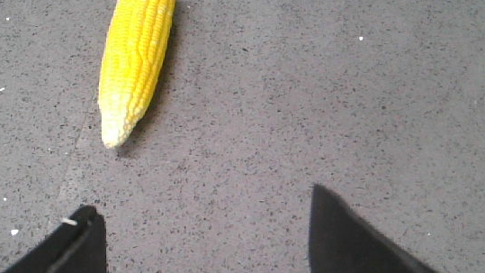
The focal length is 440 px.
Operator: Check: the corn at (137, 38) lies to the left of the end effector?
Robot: yes
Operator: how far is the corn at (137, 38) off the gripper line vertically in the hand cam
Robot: up by 0.3 centimeters
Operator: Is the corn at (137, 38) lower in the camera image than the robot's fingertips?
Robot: no
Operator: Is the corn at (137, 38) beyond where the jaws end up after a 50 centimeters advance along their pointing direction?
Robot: no
